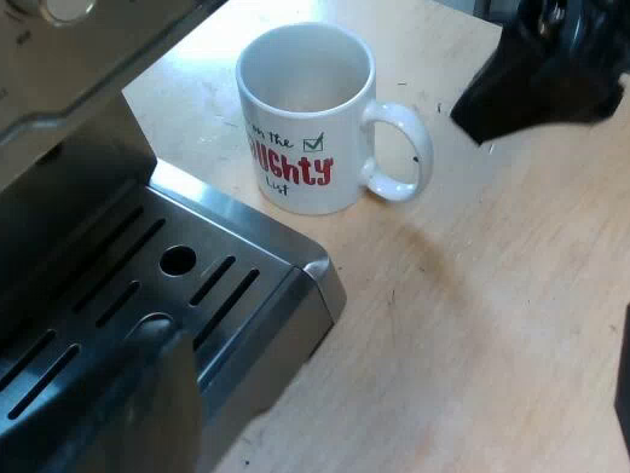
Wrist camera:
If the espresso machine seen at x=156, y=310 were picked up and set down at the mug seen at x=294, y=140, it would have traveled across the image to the right.
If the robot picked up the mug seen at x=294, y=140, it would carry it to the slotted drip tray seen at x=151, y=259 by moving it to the left in the frame.
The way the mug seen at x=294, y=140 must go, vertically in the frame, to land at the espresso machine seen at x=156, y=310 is down.
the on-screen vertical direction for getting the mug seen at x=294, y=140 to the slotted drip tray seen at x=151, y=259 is down
